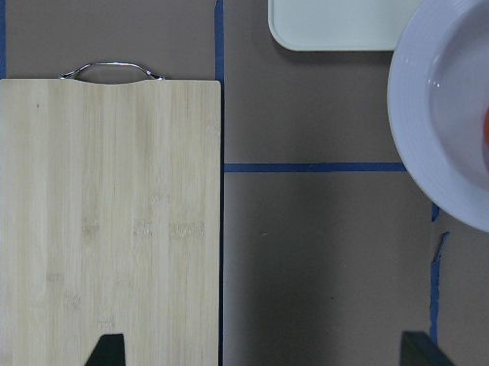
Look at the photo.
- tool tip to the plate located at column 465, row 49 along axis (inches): 9.3
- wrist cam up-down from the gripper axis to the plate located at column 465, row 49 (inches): up by 5.7
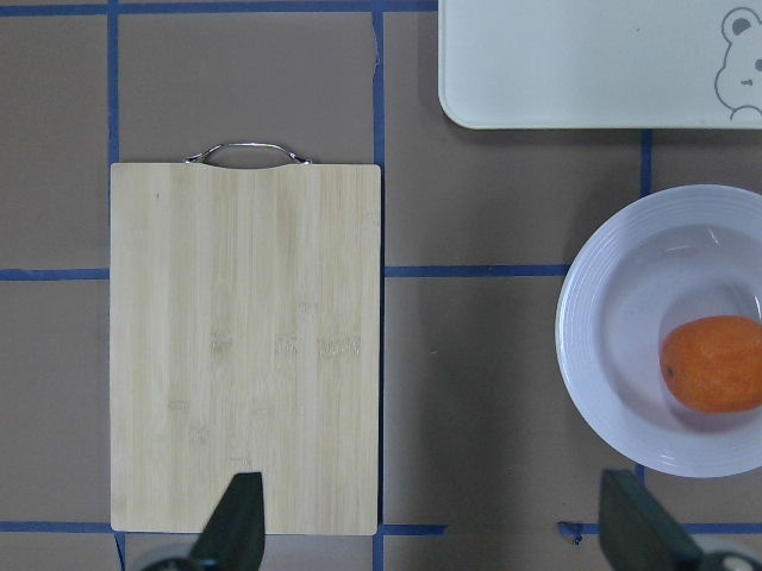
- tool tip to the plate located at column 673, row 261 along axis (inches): 12.8
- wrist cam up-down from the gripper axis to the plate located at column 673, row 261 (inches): up by 1.7
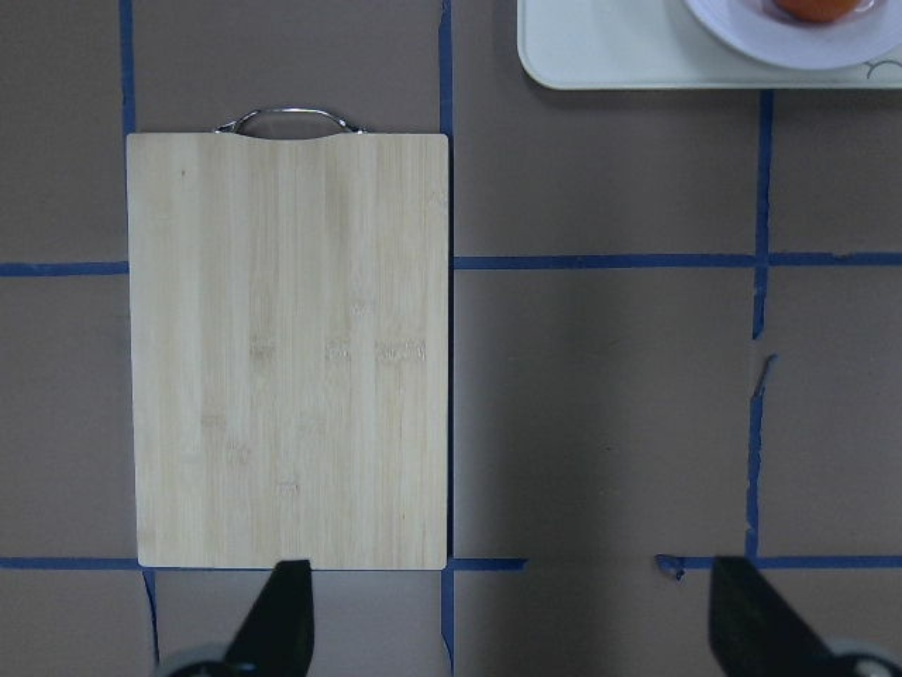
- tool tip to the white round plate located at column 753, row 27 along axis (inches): 12.8
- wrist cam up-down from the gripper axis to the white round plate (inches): up by 9.5
